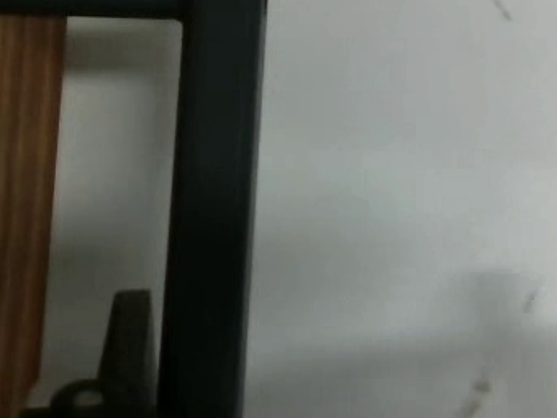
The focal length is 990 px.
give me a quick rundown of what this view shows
A thick black bar runs from top to bottom left of centre, joined by another dark piece across the top left, with a brown wood-look strip at the left edge. The rest is mostly a plain greyish-white surface with a few dark scuffs on the right. A blurry dark part, maybe the gripper, pokes in at the bottom left.
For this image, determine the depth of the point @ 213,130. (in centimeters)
17.1
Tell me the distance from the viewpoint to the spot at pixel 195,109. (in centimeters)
17.1
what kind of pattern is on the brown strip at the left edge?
streaky wood grain, running lengthwise
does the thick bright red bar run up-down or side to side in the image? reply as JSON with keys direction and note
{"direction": "up-down", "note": "the thick bar is black, not bright red"}
